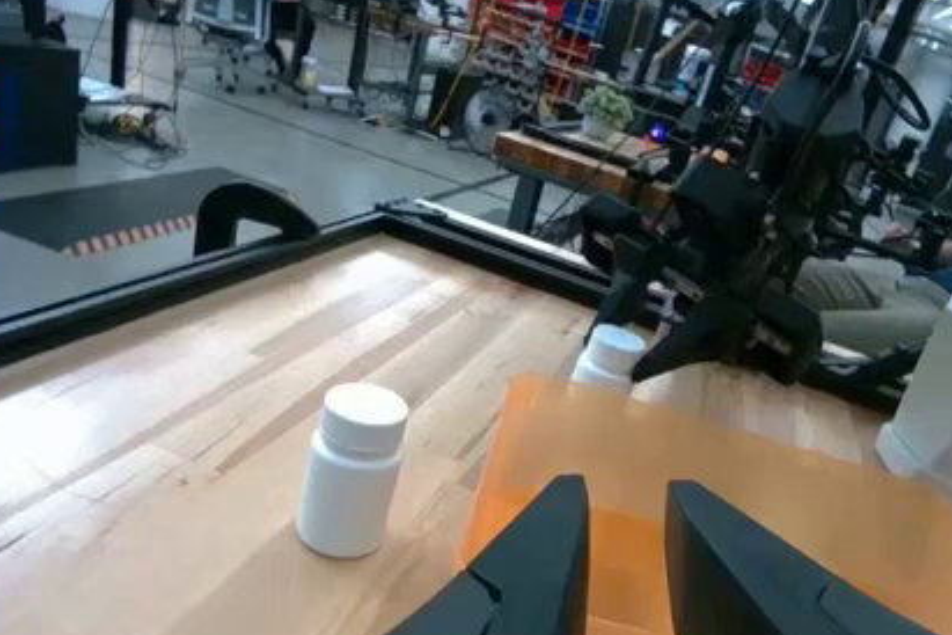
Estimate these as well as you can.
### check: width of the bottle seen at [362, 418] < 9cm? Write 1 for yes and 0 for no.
1

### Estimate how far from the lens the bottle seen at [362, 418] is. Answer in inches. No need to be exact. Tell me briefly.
The bottle seen at [362, 418] lies at roughly 12in from the camera.

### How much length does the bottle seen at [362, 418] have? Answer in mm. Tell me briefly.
Physically, the bottle seen at [362, 418] is about 79mm in length.

